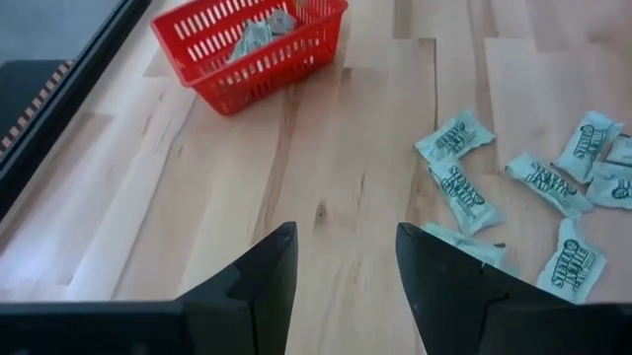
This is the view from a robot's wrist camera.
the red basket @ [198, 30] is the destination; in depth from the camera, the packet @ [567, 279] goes farther
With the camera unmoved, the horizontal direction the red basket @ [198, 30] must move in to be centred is right.
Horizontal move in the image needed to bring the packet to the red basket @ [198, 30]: left.
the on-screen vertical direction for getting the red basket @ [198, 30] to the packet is down
